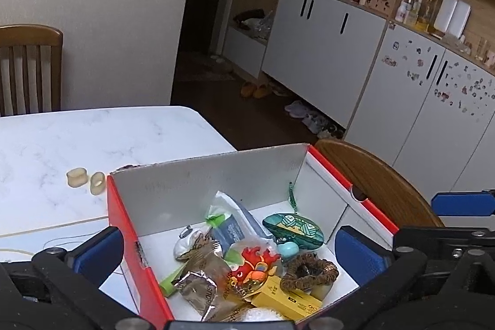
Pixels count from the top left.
1. checking depth order, the grey-blue packet at pixel (234, 229) or the yellow carton at pixel (289, 300) nearer the camera?
That would be the yellow carton.
2. Could you check which is nearer to the camera, the red toy at pixel (256, 260) or the red-edged white cardboard box at pixel (207, 187)?
The red toy, by the look of it.
3. What's the z-distance of the table at pixel (13, 165) from the camera, in centimetres?
I'd say 44.3 centimeters.
4. What is the maximum extent of the teal pouch at pixel (293, 229), in centimetres?
It comes to about 8.2 centimeters.
